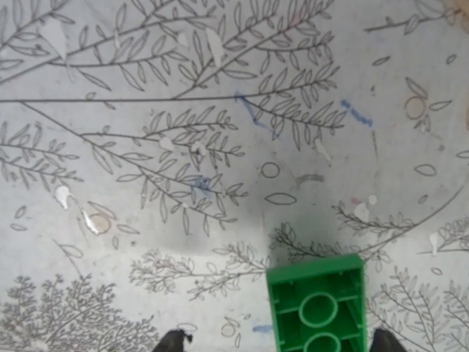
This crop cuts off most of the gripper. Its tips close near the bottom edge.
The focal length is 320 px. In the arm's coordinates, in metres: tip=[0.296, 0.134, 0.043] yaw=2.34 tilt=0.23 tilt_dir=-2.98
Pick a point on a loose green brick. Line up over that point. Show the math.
Loose green brick: at (317, 326)
Going straight down, the gripper lands at: (275, 319)
Error right in the image: about 0.013 m
Error up in the image: about -0.003 m
Image right, in the arm's axes = (cos(yaw), sin(yaw)) = (cos(2.34), sin(2.34)) = (-0.696, 0.718)
Image up, in the arm's axes = (-sin(yaw), cos(yaw)) = (-0.718, -0.696)
Move = error right * image right + error up * image up = 0.013 * (-0.696, 0.718) + (-0.003) * (-0.718, -0.696) = (-0.007, 0.011) m
New position = tip + move = (0.296, 0.134) + (-0.007, 0.011) = (0.289, 0.145) m
Distance to move = sqrt((-0.007)^2 + 0.011^2) = 0.013 m
Already lined up (within 0.02 m)? 0.013 < 0.02, so yes
